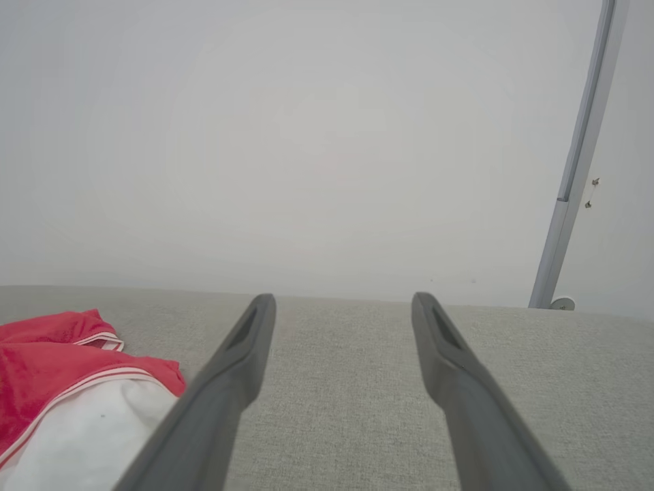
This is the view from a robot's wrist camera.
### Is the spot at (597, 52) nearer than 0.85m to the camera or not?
Yes.

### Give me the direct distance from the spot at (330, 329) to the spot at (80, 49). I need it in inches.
22.3

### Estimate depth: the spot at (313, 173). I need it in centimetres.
53.8

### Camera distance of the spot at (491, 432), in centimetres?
6.3

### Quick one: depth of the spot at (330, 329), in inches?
14.7

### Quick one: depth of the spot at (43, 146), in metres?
0.574

